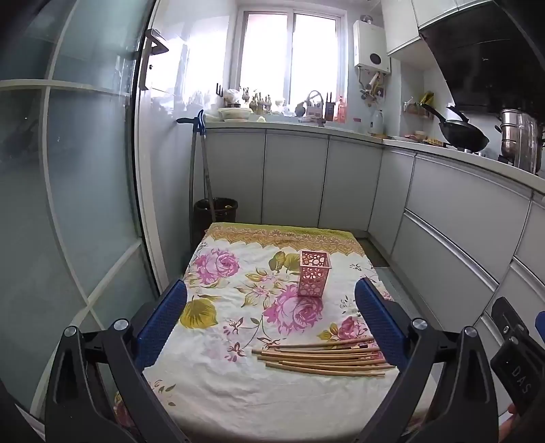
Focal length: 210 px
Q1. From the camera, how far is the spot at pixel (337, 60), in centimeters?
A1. ~153.3 cm.

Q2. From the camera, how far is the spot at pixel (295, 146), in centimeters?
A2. ~126.6 cm.

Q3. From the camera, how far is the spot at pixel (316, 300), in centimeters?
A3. ~51.6 cm.

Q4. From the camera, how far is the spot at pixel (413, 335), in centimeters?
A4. ~6.1 cm.

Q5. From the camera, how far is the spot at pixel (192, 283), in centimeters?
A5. ~53.6 cm.

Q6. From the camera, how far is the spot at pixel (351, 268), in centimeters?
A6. ~65.7 cm.

